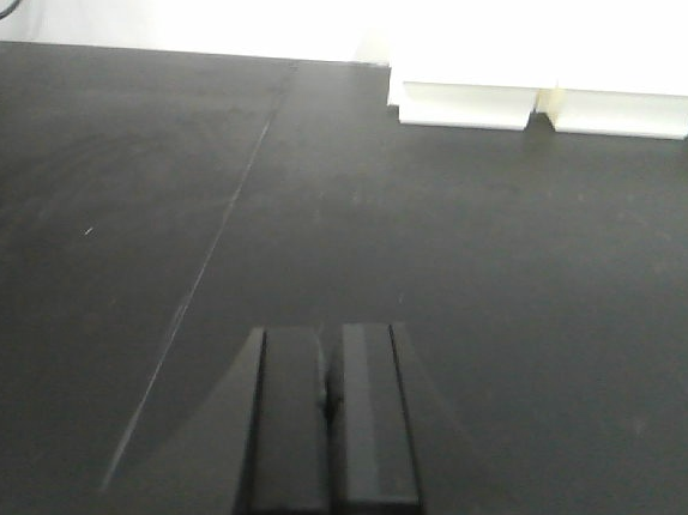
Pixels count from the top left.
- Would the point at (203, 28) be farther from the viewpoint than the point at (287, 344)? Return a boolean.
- True
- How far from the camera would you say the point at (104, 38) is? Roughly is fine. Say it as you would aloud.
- Seventy-eight centimetres.
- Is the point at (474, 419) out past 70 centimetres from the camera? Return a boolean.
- False
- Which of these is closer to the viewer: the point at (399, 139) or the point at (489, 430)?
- The point at (489, 430).
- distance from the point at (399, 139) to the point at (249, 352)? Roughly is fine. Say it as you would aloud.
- Forty-nine centimetres.
